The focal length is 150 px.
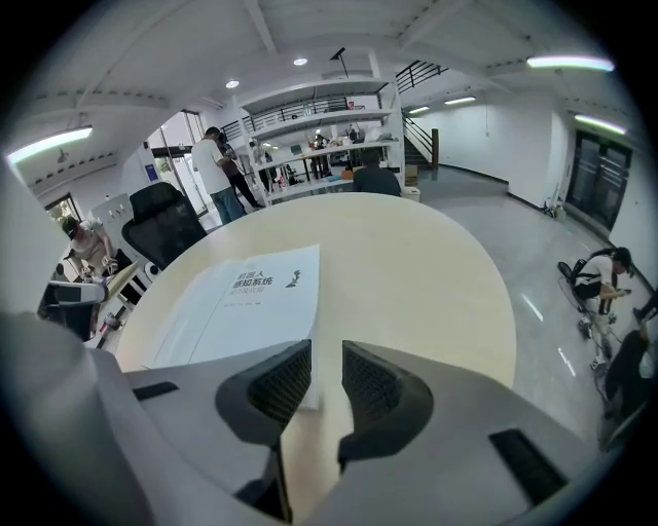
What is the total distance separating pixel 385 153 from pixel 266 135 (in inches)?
70.23

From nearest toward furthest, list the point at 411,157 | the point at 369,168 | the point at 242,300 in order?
the point at 242,300
the point at 369,168
the point at 411,157

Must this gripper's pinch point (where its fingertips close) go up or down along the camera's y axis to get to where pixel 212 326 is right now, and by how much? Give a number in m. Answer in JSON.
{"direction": "down", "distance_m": 0.041}

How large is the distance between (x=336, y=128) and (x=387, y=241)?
25.951 ft

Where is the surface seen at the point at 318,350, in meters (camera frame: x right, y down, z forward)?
(-0.008, 0.091, 0.155)

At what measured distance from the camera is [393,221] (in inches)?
13.86

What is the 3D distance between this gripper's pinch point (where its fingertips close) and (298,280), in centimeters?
14.5

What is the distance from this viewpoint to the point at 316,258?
284 mm

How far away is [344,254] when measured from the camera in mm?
283

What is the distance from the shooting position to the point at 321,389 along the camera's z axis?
123 millimetres

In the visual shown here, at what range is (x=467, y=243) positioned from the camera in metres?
0.238

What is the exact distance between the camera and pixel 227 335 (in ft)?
0.611

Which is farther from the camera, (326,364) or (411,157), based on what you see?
(411,157)

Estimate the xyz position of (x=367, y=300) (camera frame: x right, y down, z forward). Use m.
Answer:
(0.054, 0.045, 0.194)

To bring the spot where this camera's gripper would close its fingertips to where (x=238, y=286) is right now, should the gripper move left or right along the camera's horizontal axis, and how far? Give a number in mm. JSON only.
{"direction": "left", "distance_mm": 158}

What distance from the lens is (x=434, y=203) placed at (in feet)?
8.067

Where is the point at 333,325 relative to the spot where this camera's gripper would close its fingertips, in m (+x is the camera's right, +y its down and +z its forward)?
(0.016, 0.017, 0.070)

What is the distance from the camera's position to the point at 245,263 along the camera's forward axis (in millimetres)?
324

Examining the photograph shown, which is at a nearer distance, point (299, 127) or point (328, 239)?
point (328, 239)

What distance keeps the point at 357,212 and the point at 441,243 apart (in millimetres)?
254

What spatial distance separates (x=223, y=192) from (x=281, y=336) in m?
2.405

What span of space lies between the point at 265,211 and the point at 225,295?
55.6 cm

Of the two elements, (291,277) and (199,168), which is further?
(199,168)

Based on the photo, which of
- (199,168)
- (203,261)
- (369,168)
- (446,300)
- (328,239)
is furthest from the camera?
(199,168)

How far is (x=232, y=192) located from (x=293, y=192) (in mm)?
907

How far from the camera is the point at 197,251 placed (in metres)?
0.498

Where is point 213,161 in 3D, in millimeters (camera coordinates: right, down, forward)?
(-1490, -1385, 1555)
